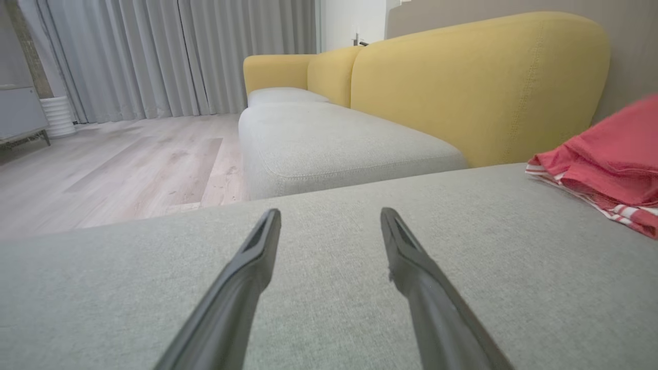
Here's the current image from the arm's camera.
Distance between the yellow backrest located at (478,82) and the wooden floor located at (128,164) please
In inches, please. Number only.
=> 76
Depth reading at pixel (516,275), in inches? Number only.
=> 8
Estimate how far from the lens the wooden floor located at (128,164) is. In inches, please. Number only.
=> 62
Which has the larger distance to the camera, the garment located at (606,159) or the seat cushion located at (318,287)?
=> garment
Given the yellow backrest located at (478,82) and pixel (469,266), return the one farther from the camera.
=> yellow backrest located at (478,82)
